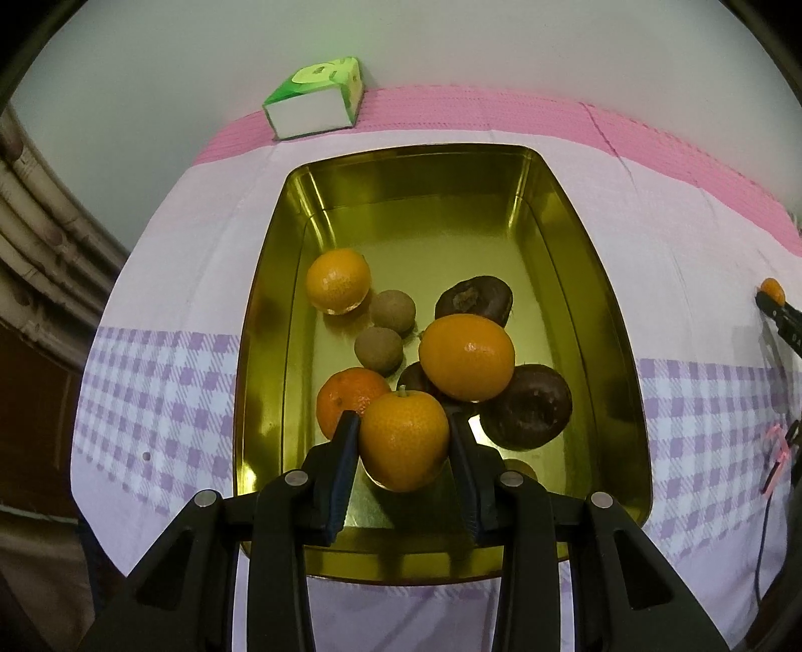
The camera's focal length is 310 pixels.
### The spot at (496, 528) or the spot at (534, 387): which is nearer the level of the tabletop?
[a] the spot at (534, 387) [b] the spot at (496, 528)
[a]

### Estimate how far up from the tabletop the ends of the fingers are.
2.3 cm.

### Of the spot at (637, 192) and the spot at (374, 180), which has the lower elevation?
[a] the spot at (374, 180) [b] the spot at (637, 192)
[b]

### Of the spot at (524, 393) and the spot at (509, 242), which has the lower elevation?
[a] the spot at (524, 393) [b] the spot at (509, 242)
[b]

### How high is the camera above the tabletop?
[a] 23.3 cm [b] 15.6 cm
[b]

